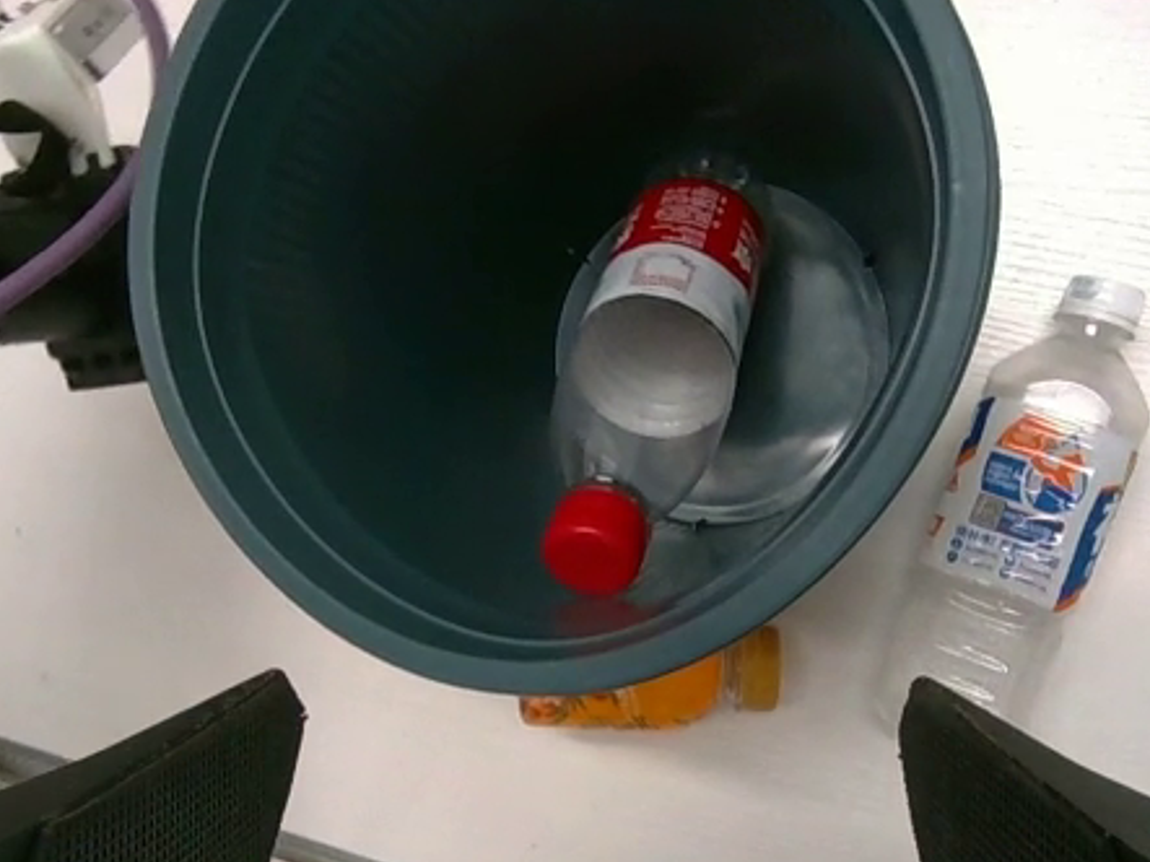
Operator: Were the photo reflected across its horizontal midline, where would the white-capped bottle at pixel column 1029, row 510 end up, left or right?
Robot: Right.
Operator: If a gripper meant to grasp the rightmost of the white-capped bottle at pixel column 1029, row 510 or the red cap at pixel column 595, row 538 in the image slipped onto the other one, which did it end up grasping?
Robot: The red cap.
